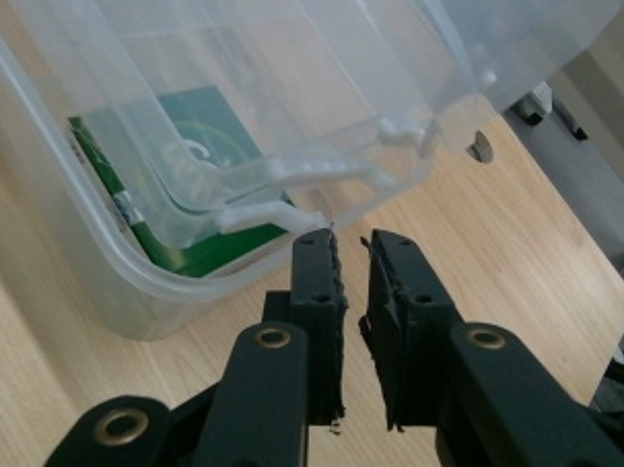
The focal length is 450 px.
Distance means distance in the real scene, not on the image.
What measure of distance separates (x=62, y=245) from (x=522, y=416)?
243 millimetres

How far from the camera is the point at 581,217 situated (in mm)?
1662

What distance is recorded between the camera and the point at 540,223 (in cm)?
46.4

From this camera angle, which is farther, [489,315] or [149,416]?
[489,315]

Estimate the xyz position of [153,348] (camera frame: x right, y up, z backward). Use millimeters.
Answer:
(-85, -62, -238)

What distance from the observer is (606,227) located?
171.1cm

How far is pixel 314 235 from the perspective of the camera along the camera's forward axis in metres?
0.114

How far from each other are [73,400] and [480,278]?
1.028ft

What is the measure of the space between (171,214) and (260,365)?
133 mm

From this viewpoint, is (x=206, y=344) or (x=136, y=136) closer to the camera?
(x=136, y=136)

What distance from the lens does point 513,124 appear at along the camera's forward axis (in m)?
1.726

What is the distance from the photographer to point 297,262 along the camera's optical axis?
0.306ft

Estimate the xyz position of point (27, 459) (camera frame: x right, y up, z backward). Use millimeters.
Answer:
(-124, -99, -193)

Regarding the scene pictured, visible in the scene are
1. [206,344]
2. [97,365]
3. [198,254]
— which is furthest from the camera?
[206,344]

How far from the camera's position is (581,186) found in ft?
5.794

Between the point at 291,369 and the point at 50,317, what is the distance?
0.661 ft

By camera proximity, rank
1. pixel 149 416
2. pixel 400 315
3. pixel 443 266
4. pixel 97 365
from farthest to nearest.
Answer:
pixel 443 266 → pixel 97 365 → pixel 400 315 → pixel 149 416

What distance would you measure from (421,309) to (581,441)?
3.0 centimetres

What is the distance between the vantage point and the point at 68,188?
0.513ft

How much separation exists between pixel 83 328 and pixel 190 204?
0.095m

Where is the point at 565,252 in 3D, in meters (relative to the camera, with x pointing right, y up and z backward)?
(0.263, -0.019, -0.463)

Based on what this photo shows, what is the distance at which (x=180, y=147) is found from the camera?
0.192 meters

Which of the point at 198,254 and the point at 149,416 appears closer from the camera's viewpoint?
the point at 149,416
